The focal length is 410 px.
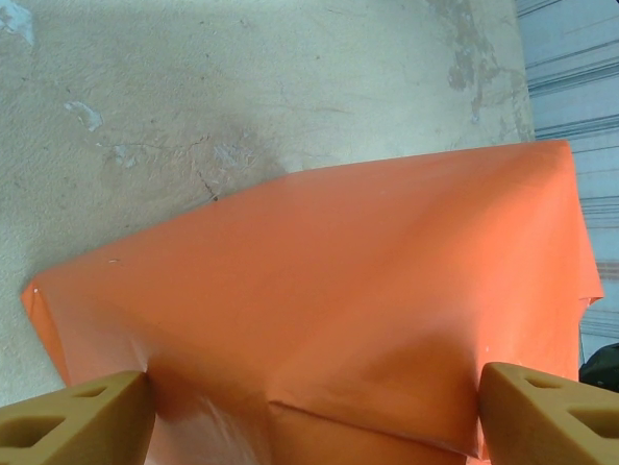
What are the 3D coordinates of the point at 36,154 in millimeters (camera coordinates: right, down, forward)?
(-110, -31, 162)

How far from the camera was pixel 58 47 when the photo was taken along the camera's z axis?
168 mm

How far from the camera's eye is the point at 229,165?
224 millimetres

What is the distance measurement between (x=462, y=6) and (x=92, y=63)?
0.39 m

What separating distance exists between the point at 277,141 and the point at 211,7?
0.08 meters

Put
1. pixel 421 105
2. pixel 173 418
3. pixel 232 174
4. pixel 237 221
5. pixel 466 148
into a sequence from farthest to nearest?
pixel 466 148 > pixel 421 105 > pixel 232 174 > pixel 237 221 > pixel 173 418

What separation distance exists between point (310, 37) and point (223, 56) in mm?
74

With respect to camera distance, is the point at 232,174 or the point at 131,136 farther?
the point at 232,174

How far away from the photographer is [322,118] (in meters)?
0.27

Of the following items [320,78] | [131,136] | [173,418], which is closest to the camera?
[173,418]

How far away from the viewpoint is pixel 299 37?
261mm

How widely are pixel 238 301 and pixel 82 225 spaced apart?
0.385 feet

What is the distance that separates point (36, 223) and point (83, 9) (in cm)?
9.5

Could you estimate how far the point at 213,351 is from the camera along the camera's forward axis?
2.92 inches

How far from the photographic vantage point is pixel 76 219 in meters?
0.17

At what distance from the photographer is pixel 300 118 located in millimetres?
261

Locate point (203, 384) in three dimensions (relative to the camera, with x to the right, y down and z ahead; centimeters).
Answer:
(-1.9, 2.7, 7.3)

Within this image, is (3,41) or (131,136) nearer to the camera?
(3,41)

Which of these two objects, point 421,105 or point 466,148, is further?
point 466,148

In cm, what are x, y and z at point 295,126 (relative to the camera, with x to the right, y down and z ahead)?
(-0.9, -6.7, 25.8)

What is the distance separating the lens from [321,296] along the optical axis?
0.09 metres

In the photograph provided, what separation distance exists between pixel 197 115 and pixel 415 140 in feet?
0.68

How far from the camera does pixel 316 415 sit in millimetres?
63
